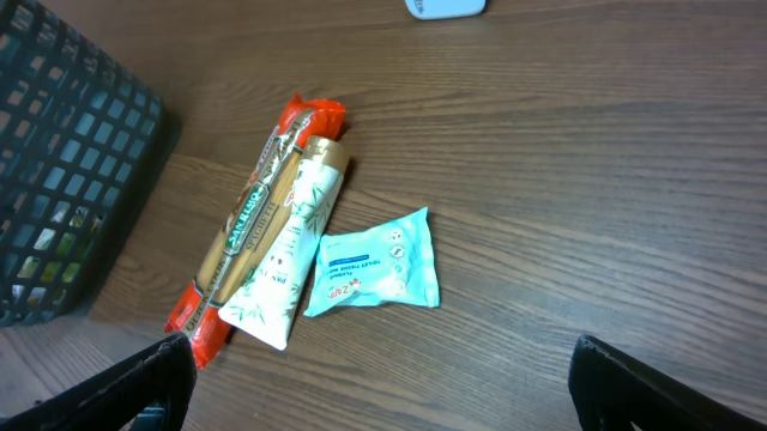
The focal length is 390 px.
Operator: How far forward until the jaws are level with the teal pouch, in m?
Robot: Around 0.216 meters to go.
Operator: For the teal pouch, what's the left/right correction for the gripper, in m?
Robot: 0.006 meters left, approximately.
